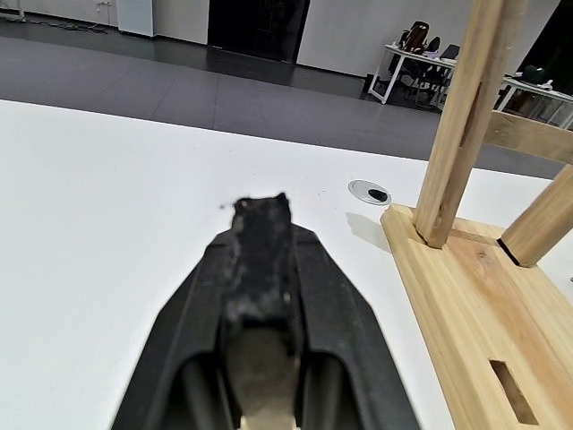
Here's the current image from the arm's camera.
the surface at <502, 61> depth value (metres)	0.188
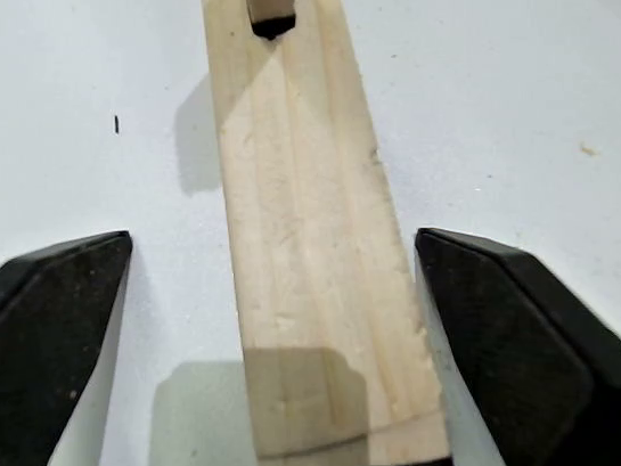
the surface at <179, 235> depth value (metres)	0.099
